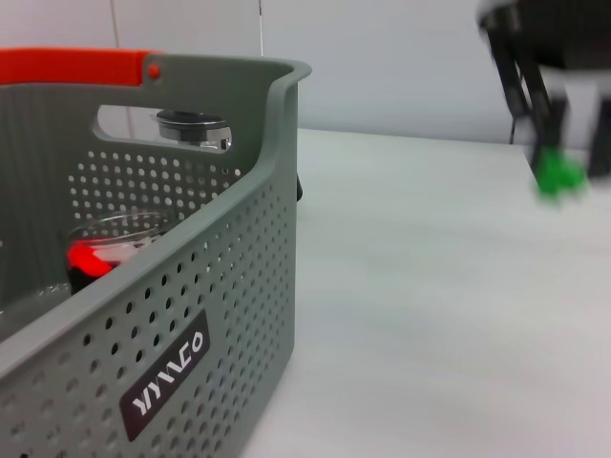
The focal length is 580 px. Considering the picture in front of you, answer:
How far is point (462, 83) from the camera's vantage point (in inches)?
31.32

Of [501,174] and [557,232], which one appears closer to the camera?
[557,232]

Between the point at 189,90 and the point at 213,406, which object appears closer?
the point at 213,406

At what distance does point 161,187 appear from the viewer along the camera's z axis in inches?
16.48

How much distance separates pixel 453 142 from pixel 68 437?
2.329ft

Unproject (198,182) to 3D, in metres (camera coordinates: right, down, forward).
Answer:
(-0.071, -0.035, 0.406)

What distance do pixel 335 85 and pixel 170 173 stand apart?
51.1 cm

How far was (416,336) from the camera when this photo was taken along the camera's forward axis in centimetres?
41.1

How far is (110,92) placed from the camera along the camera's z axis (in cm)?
40.2

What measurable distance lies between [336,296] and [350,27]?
502mm

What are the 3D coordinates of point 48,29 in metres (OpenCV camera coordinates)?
(-0.204, -0.166, 0.477)

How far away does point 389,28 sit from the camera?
0.806 m

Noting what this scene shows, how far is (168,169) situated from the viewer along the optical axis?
41.2 centimetres

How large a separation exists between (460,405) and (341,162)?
17.39 inches

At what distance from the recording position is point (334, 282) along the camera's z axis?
1.573 feet

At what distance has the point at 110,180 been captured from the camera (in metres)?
0.430

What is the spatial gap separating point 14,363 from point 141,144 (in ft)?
0.919

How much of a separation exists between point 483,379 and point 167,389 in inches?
8.71

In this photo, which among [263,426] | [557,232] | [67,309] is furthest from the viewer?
[557,232]

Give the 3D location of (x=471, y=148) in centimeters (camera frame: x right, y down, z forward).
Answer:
(23.0, -11.3, 78.2)

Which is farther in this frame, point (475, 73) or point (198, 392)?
point (475, 73)

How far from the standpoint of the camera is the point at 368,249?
20.86 inches

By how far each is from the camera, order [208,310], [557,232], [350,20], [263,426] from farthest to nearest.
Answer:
1. [350,20]
2. [557,232]
3. [263,426]
4. [208,310]
